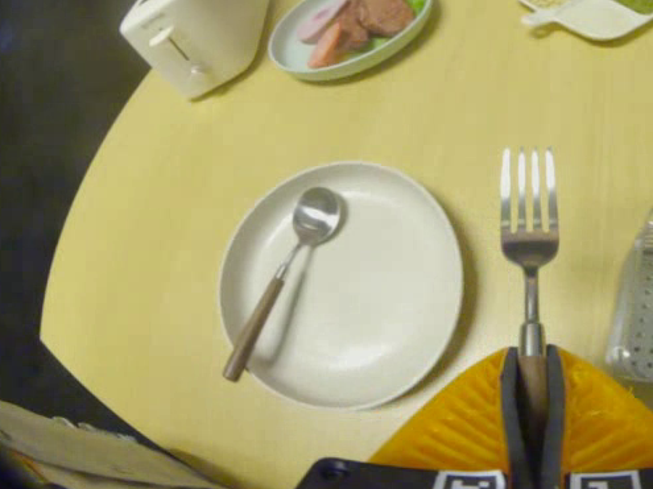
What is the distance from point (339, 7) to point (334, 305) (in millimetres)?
407

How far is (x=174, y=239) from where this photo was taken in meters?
0.492

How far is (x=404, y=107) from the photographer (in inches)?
15.68

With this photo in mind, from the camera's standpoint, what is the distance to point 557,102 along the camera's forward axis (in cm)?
31.9

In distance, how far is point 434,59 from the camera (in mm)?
407

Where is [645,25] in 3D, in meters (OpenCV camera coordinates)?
(0.303, -0.264, 0.297)

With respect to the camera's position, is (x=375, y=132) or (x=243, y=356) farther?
(x=375, y=132)

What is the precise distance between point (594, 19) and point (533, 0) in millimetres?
79

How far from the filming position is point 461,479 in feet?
0.234

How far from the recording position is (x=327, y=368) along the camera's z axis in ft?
1.097

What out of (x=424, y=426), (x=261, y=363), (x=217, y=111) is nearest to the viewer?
(x=424, y=426)

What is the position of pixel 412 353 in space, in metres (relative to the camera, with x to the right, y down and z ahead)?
(0.055, 0.089, 0.299)

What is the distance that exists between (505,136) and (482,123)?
0.028 m

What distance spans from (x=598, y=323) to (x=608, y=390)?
185 millimetres

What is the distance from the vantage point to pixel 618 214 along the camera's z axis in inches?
10.35

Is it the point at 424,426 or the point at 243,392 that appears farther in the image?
the point at 243,392

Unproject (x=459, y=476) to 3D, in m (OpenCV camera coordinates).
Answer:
(0.019, 0.053, 0.073)

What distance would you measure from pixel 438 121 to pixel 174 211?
1.100ft

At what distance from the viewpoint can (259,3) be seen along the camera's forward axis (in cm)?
57.7

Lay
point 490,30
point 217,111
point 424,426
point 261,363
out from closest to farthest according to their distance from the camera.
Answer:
point 424,426 → point 261,363 → point 490,30 → point 217,111

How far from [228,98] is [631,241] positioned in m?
0.514

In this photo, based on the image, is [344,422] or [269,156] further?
[269,156]

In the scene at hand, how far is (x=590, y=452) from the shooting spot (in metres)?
0.075
